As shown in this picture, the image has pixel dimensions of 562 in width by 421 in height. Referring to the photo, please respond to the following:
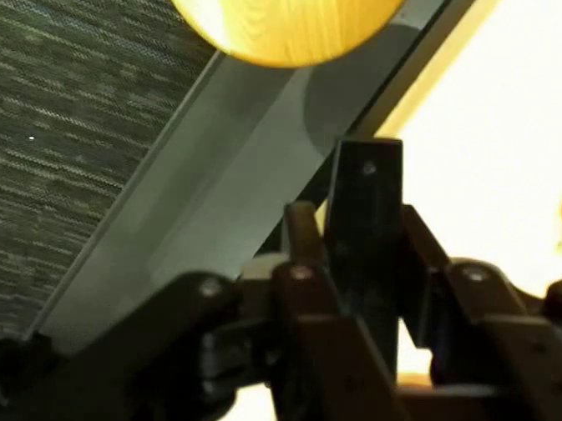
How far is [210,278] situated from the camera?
0.401ft

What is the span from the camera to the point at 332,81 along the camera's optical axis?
1500 mm

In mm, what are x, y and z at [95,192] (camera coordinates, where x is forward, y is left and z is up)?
(1518, 467, 46)

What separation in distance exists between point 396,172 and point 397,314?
0.037 metres

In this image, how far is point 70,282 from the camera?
1.604 meters

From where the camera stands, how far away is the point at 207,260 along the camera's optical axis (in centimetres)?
164.9

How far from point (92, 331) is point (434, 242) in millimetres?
1657

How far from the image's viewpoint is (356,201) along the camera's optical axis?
16.2cm

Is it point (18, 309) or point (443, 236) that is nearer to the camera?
point (443, 236)

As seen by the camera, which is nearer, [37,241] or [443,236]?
[443,236]

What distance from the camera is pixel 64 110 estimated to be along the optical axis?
1.423 meters

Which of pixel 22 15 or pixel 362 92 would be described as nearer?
pixel 22 15

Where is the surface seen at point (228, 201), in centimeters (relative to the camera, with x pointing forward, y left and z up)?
(158.4, 13.8, 2.4)

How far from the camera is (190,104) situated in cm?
144.5

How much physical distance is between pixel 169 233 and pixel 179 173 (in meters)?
0.171

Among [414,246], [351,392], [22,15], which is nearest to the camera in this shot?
[351,392]

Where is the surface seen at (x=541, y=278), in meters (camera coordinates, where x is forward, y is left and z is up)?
(0.567, -0.232, -0.060)

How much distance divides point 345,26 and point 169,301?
706 millimetres

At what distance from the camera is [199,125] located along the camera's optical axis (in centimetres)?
147.1

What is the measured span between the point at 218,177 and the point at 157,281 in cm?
34.2

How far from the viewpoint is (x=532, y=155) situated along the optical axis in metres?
0.514

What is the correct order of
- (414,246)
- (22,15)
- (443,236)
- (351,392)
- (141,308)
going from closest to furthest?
(351,392) < (141,308) < (414,246) < (443,236) < (22,15)

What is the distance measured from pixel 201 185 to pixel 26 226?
17.90 inches
